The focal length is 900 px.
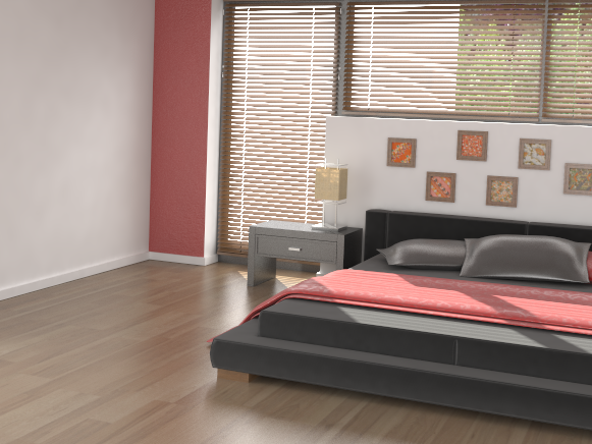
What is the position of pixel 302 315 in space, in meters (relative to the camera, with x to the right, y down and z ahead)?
(0.03, 0.43, 4.20)

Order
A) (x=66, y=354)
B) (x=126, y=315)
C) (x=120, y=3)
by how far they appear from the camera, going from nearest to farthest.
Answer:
(x=66, y=354)
(x=126, y=315)
(x=120, y=3)

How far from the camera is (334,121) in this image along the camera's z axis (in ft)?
21.1

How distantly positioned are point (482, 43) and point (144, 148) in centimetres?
269

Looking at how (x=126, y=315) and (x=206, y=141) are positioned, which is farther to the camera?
(x=206, y=141)

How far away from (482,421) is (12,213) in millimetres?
3260

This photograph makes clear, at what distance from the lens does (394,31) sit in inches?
256

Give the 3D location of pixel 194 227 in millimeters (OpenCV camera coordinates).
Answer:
(-798, 43, 7068)

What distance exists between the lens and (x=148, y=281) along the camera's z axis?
20.9 feet

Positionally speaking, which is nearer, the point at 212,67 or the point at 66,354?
the point at 66,354

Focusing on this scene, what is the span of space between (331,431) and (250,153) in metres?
3.71

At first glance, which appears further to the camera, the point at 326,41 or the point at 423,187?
the point at 326,41

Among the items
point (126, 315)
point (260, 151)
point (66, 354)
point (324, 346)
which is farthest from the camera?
point (260, 151)

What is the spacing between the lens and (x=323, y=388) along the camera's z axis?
4142 millimetres

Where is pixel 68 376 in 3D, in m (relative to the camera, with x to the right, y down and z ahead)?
(-1.04, 0.71, 4.15)

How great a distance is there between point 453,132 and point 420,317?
2205mm

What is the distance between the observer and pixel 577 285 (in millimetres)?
5196

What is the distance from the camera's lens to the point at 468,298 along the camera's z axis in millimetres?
4466

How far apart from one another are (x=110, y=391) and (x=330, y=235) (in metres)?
2.43

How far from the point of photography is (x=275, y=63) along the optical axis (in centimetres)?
687

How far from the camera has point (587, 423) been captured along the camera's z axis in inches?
142

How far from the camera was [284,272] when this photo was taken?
691 centimetres

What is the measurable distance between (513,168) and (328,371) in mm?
2606
